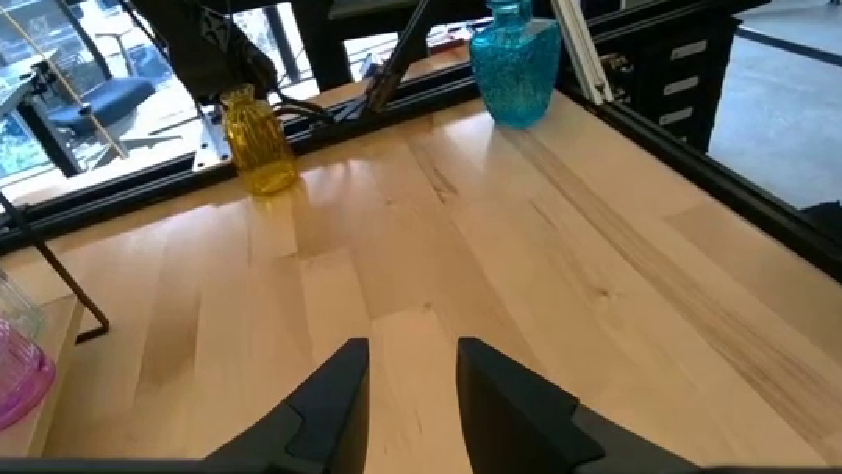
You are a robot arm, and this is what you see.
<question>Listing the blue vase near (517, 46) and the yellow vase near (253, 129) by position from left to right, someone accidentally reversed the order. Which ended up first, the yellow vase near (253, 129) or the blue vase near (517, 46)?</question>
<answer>The blue vase</answer>
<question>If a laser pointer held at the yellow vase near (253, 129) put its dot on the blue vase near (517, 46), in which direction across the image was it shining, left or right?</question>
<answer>Right</answer>
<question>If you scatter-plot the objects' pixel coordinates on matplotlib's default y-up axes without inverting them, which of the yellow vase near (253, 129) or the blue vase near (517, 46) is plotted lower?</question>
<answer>The blue vase</answer>
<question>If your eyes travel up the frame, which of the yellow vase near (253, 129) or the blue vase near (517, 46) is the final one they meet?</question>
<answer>The blue vase</answer>
